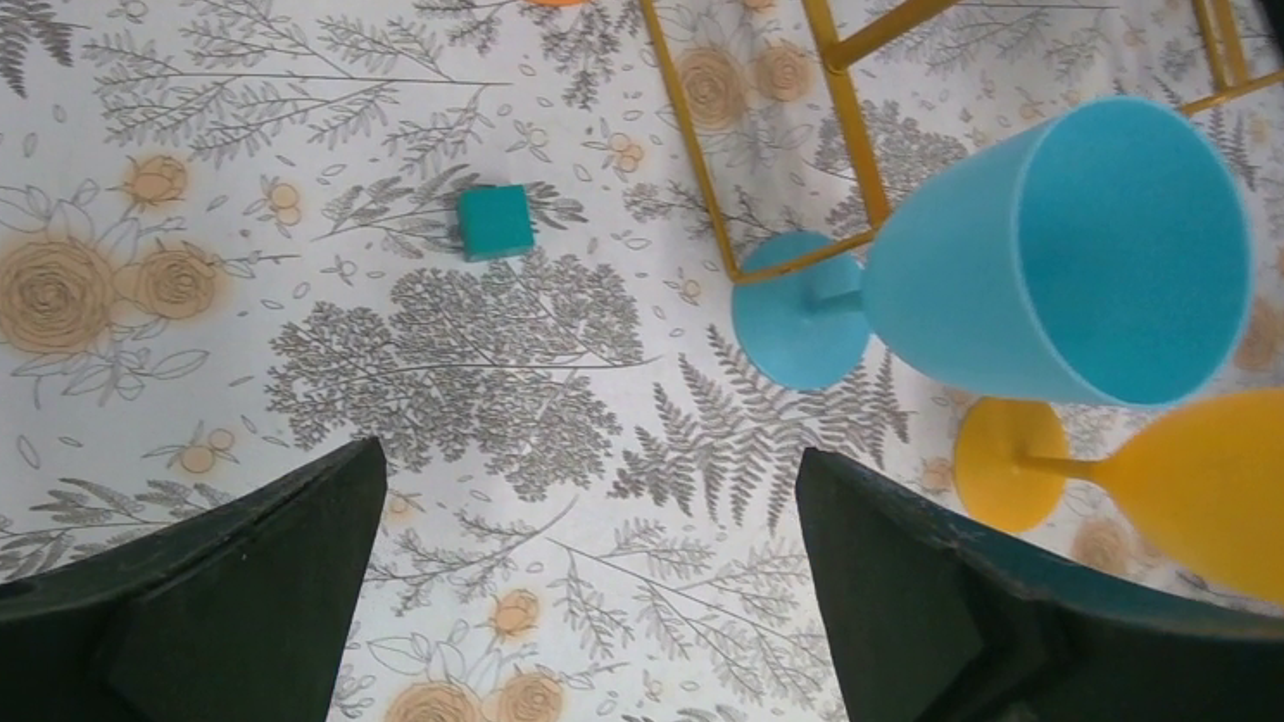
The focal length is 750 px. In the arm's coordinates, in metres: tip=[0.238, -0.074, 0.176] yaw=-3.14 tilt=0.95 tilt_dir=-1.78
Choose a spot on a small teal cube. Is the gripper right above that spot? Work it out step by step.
Small teal cube: pixel (496, 227)
Where the gripper would land: (480, 438)
Gap right in the picture ≈ 0.002 m
Gap up in the picture ≈ 0.082 m
Picture right, in the arm's axes = (cos(yaw), sin(yaw)) = (cos(-3.14), sin(-3.14)) = (-1.000, -0.002)
Picture up, in the arm's axes = (-sin(yaw), cos(yaw)) = (0.002, -1.000)
Move = gap right × picture right + gap up × picture up = 0.002 × (-1.000, -0.002) + 0.082 × (0.002, -1.000) = (-0.002, -0.082) m
Goal = tip + move = (0.238, -0.074) + (-0.002, -0.082) = (0.236, -0.156) m
Distance to move = √((-0.002)² + (-0.082)²) = 0.082 m
Lined up (within 0.02 m)? 0.082 ≥ 0.02, so no
